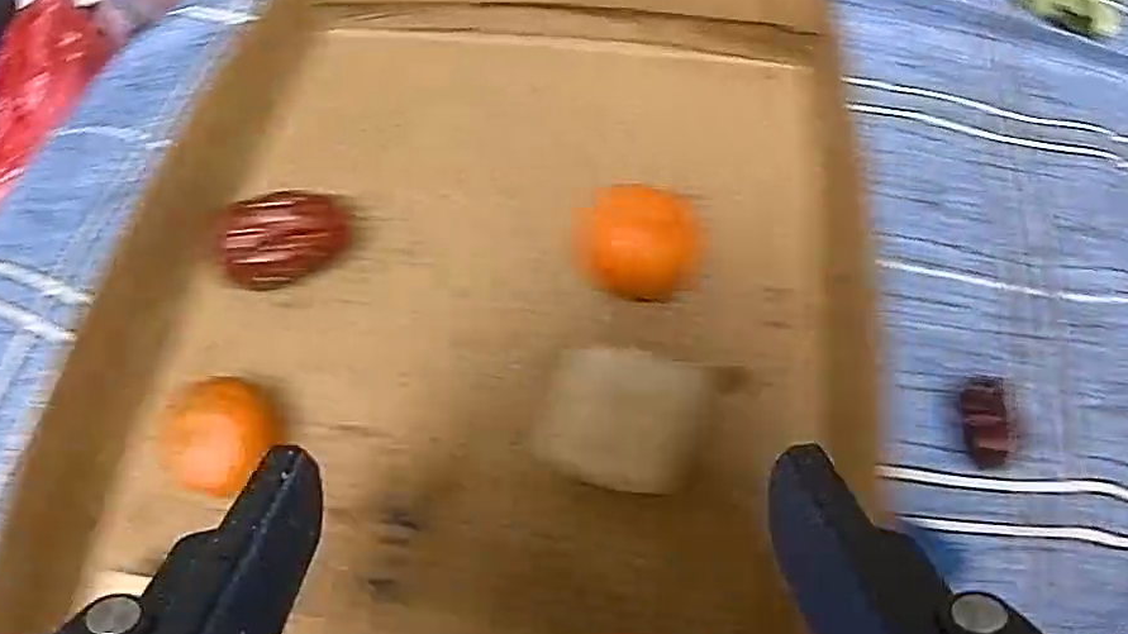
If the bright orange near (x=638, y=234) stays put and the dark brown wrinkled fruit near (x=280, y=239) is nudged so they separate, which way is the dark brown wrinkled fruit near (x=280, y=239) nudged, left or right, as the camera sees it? left
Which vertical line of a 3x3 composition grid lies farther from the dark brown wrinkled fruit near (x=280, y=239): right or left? right
